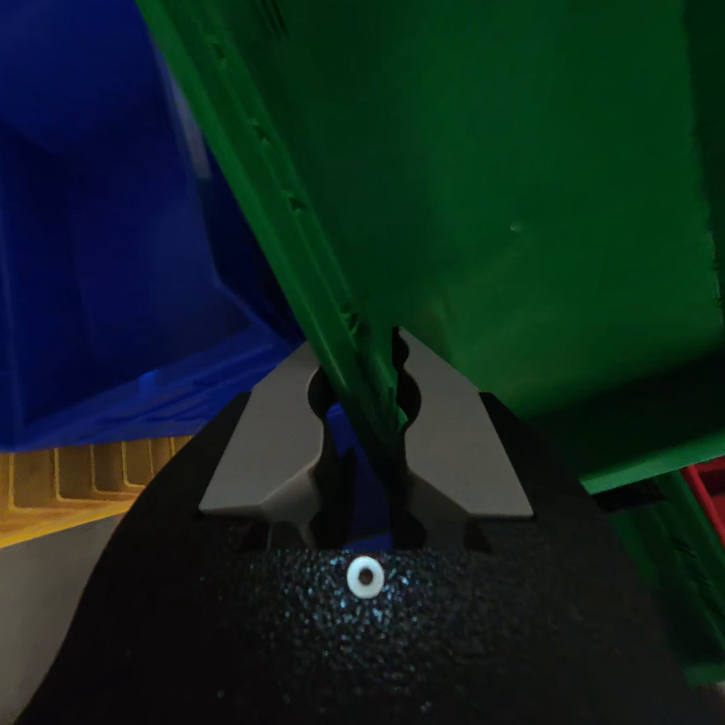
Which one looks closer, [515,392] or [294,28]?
[294,28]

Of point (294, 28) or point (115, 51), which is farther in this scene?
point (115, 51)

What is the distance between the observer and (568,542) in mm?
58

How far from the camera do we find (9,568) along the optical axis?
51.8cm

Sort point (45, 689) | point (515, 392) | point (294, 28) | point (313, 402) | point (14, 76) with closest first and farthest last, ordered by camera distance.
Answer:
point (45, 689)
point (313, 402)
point (294, 28)
point (515, 392)
point (14, 76)

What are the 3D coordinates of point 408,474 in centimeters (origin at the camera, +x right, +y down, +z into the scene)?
(1.0, 2.5, 7.1)

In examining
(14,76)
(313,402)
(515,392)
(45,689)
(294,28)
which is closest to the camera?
(45,689)

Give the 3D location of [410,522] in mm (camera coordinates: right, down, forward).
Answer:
(21, 69, 134)

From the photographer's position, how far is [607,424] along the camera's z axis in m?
0.182

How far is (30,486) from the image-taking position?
0.222 m

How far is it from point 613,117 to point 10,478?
0.418m

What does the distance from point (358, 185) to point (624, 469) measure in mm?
200

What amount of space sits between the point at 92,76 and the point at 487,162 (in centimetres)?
31.8

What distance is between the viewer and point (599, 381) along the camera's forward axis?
0.641 ft

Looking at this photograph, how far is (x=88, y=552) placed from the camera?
0.612m

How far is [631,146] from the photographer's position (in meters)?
0.155

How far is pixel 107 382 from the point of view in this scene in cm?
26.4

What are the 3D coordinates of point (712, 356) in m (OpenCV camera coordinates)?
(0.209, -0.004, 0.186)

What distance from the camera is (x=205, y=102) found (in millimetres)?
84

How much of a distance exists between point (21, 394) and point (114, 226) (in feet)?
0.520

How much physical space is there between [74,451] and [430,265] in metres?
0.312

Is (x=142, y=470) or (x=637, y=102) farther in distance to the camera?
(x=142, y=470)

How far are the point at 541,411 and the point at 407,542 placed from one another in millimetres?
123
